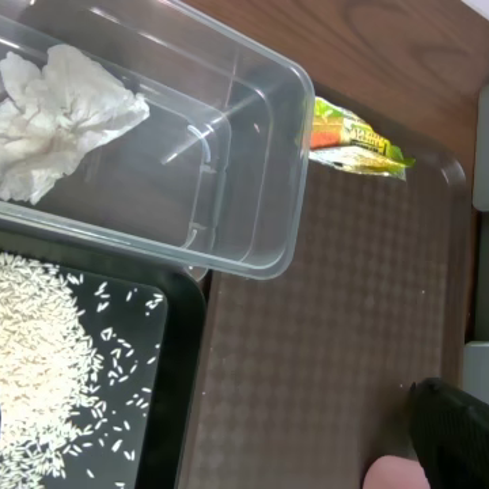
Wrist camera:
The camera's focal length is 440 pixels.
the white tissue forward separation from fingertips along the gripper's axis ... 210 mm
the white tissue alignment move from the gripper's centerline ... 82 mm to the left; 28 mm up
